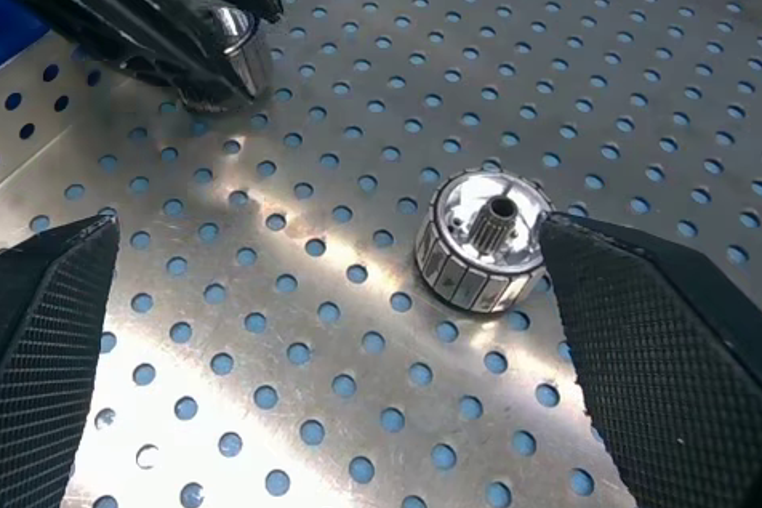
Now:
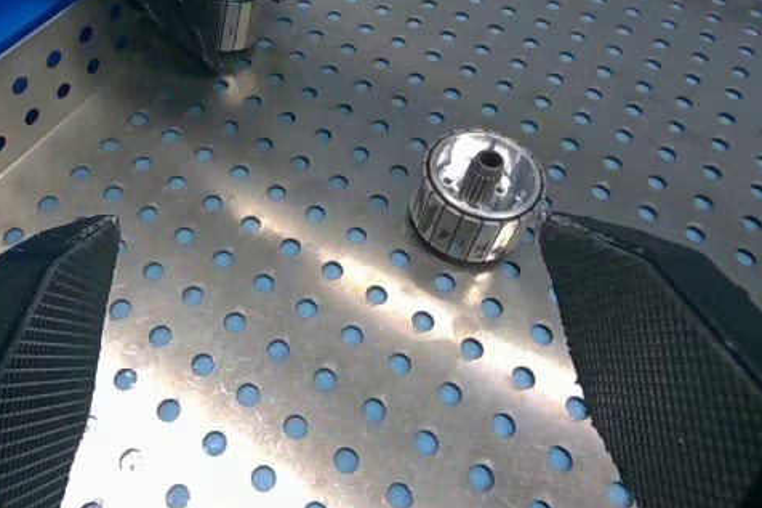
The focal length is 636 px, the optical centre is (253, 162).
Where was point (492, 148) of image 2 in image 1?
[506, 193]
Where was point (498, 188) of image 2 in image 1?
[511, 234]
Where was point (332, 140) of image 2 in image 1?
[338, 166]
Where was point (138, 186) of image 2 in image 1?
[133, 209]
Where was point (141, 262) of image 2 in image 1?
[130, 292]
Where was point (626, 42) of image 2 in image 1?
[665, 67]
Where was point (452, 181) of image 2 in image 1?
[462, 223]
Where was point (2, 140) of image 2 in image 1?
out of view
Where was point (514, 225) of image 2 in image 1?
[524, 279]
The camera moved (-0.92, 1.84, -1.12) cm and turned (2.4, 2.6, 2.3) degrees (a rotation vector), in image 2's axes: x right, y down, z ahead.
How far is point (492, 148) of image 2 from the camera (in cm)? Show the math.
Same point in image 1: (506, 193)
Lens distortion: small
With the camera's turn undone = (506, 193) rotated by (-2.4, -2.6, -2.3) degrees = (475, 210)
Parallax in y = 210 - 148 = 62 px
Pixels from centre = 210 - 162 = 48 px
Depth = (focal length * move down - pixels from centre * move ahead) / parallax = (636 * 1.84 - 48 * (-1.12)) / 62 = (1170.24 - (-53.76)) / 62 = 1224 / 62 = 19.7 cm
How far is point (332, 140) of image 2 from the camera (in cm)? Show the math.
Same point in image 1: (338, 166)
Lens distortion: small
With the camera's turn undone = (338, 166) rotated by (-2.4, -2.6, -2.3) degrees = (309, 190)
Parallax in y = 190 - 140 = 50 px
Pixels from centre = 190 - 162 = 28 px
Depth = (focal length * move down - pixels from centre * move ahead) / parallax = (636 * 1.84 - 28 * (-1.12)) / 50 = (1170.24 - (-31.36)) / 50 = 1201.6 / 50 = 24.0 cm
